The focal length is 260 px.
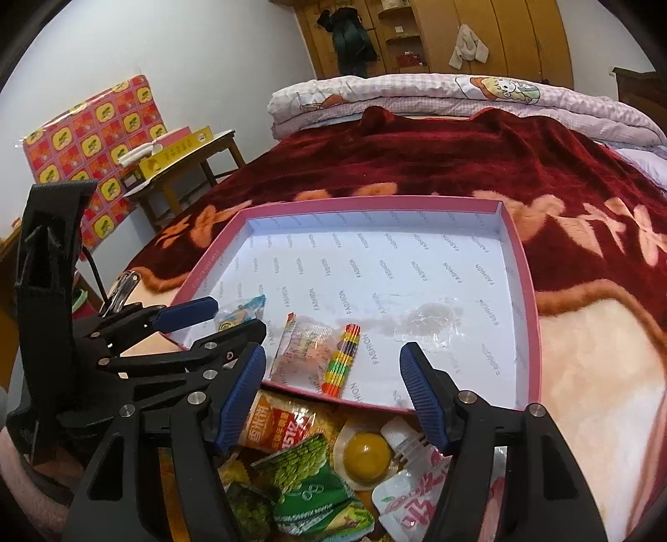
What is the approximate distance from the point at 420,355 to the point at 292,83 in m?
3.087

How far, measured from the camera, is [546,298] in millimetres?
148

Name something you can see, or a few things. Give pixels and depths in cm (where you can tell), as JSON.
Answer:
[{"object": "green pea bag", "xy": [317, 484], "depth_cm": 8.7}, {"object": "jelly cup", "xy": [367, 457], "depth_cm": 10.4}, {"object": "small table", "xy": [184, 167], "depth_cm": 99.3}, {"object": "white spout pouch", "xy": [417, 496]}]

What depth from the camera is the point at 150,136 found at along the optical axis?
1.042 metres

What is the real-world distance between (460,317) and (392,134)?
0.524 meters

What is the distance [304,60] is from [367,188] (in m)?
3.308

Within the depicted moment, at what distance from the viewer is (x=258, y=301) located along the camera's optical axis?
0.720ft

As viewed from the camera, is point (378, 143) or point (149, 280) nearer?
point (149, 280)

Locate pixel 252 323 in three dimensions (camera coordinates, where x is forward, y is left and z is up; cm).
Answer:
(15.5, 5.2, -2.7)

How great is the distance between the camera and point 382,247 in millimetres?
225

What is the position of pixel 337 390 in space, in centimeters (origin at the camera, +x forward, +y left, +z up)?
(14.4, -0.1, -6.6)

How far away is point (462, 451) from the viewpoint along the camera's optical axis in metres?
0.050

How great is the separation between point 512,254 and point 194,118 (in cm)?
191.3

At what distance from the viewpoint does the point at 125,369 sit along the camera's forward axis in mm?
87

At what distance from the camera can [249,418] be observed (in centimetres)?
12.8

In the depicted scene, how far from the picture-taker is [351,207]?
24.2 centimetres

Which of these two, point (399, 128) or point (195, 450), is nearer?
point (195, 450)

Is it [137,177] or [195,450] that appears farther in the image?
[137,177]
